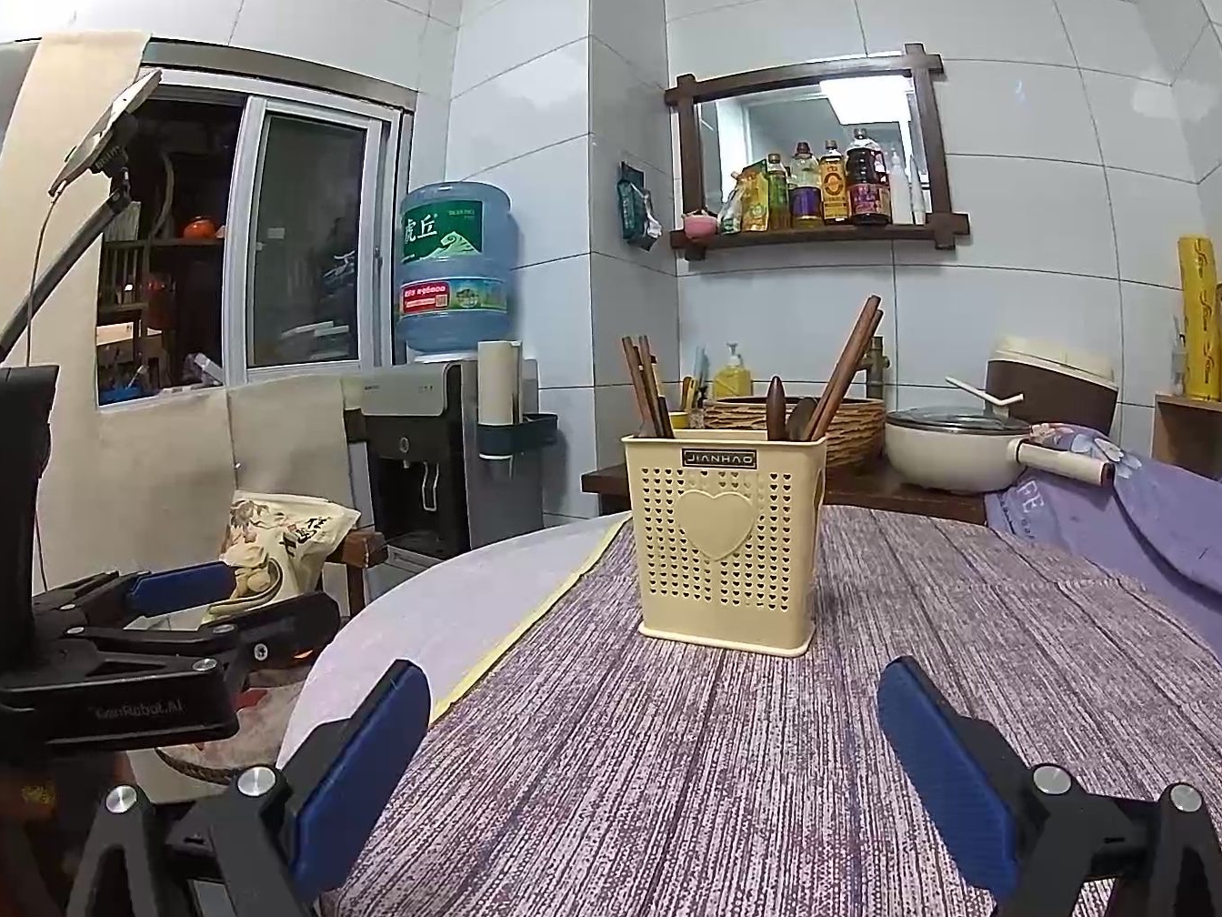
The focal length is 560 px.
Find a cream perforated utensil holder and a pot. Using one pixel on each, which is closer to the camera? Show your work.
Cream perforated utensil holder: pixel (725, 506), depth ≈ 38.2 cm
Pot: pixel (972, 452), depth ≈ 80.6 cm
Depths: 38.2 < 80.6
Closer: cream perforated utensil holder
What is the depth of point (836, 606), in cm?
47.0
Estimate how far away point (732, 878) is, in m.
0.195
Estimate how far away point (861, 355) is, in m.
0.378
